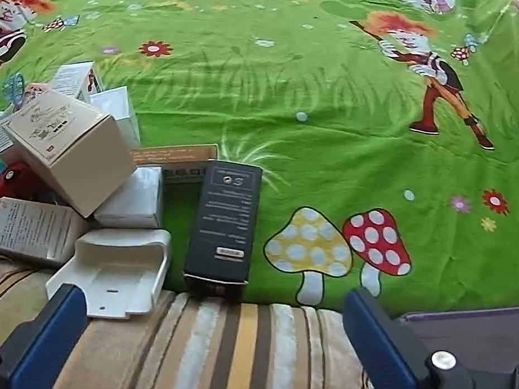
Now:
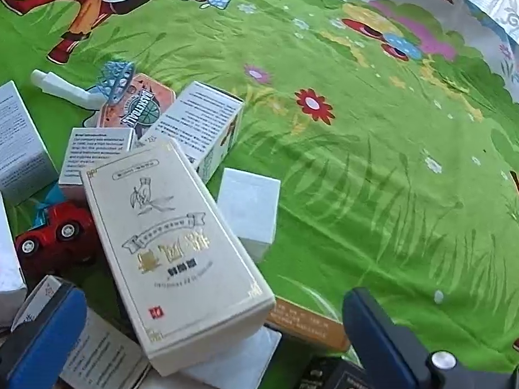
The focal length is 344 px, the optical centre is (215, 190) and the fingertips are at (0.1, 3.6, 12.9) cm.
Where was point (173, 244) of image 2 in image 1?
[54, 121]
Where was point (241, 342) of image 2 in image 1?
[129, 178]
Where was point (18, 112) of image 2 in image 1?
out of view
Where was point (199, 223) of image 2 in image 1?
[66, 107]
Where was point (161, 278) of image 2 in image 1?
[50, 136]
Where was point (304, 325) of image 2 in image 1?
[174, 156]
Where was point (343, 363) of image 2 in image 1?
[211, 163]
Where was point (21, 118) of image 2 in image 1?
out of view
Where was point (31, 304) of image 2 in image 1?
out of view
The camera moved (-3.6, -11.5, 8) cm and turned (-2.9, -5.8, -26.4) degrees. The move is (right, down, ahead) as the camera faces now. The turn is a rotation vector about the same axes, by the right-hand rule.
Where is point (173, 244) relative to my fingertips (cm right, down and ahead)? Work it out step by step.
In image 1: (54, 121)
Lens distortion: too large to triangulate
Depth ≈ 13.2 cm
Right of the camera = (x - centre x) × depth / focal length = (173 - 215) × 13.2 / 344 = -1.6 cm
Down from the camera = (y - centre y) × depth / focal length = (244 - 190) × 13.2 / 344 = 2.1 cm
From the fingertips = (right, down, depth) - fingertips = (-1.6, 2.1, 13.2) - (0.1, 3.6, 12.9) = (-1.7, -1.5, 0.3) cm
Would the fingertips close on that exact spot? maybe
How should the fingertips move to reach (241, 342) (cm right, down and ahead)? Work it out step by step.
In image 1: (129, 178)
Lens distortion: significant, but it mostly cancels in the depth
Corrected for the turn = (129, 178) rotated by (2.9, 5.8, 26.4) degrees = (182, 133)
Disparity in y = 133 - 342 = -209 px
Pixels from centre = 133 - 190 = -57 px
Depth = (focal length × move down - pixels from centre × move ahead) / disparity = (344 × (-11.5) - (-57) × 8) / (-209) = (-3956 - (-456)) / (-209) = -3500 / (-209) = 16.7 cm
Right of the camera ≈ 1.4 cm
Down from the camera ≈ 8.0 cm
From the fingertips = (right, down, depth) - fingertips = (1.4, 8.0, 16.7) - (0.1, 3.6, 12.9) = (1.3, 4.4, 3.8) cm
Would the fingertips close on that exact spot? no
